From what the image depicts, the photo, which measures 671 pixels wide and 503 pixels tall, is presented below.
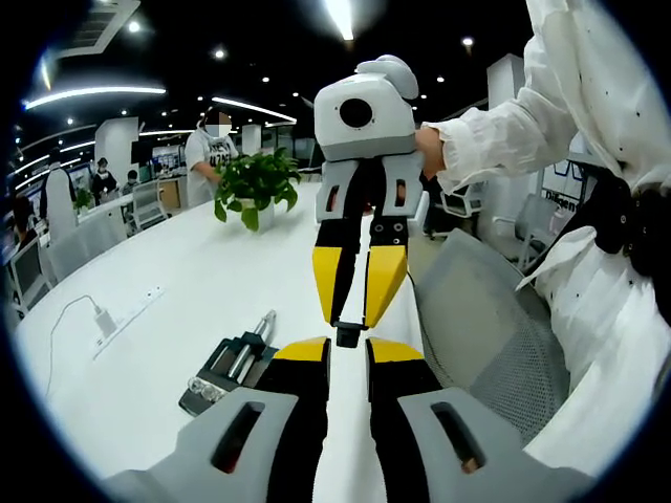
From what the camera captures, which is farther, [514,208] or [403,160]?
[514,208]

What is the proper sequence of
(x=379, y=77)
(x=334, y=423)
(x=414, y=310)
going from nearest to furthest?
1. (x=379, y=77)
2. (x=334, y=423)
3. (x=414, y=310)

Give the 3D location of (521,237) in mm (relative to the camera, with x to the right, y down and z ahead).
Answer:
(1644, -77, 1551)

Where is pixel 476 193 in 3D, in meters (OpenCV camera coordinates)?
(1.422, -0.558, 2.006)

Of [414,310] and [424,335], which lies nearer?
[424,335]

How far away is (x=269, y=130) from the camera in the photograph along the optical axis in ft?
17.596

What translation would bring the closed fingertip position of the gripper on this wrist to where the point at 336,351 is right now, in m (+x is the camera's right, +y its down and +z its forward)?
(-0.014, 0.108, 0.204)

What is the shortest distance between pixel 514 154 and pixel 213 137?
6.024 feet

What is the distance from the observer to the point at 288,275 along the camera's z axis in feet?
1.730

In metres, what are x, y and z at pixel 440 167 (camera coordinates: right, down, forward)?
(0.119, -0.096, 0.239)

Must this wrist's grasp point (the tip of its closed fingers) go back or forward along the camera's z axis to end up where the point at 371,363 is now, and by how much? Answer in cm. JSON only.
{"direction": "back", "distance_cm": 3.0}

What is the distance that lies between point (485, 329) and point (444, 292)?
0.123m

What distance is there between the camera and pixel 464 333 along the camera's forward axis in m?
0.280

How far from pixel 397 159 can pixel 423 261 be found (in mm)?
1939

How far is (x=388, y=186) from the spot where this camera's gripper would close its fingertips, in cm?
11.2

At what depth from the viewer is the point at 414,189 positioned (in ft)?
0.474

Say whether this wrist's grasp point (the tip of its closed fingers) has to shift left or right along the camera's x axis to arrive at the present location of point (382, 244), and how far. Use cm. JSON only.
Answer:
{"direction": "right", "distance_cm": 2.0}

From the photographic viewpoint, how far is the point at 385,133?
5.64 inches

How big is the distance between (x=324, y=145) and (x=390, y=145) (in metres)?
0.052

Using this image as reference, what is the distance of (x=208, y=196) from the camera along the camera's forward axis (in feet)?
4.626

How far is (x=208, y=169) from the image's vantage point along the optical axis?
1235mm

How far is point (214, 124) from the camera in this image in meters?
1.385

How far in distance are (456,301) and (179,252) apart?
79.5 cm

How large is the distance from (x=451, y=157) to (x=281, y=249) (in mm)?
543

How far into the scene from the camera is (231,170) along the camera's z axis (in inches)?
26.69

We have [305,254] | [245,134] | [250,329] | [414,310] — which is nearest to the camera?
[250,329]

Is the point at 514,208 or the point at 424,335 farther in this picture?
the point at 514,208
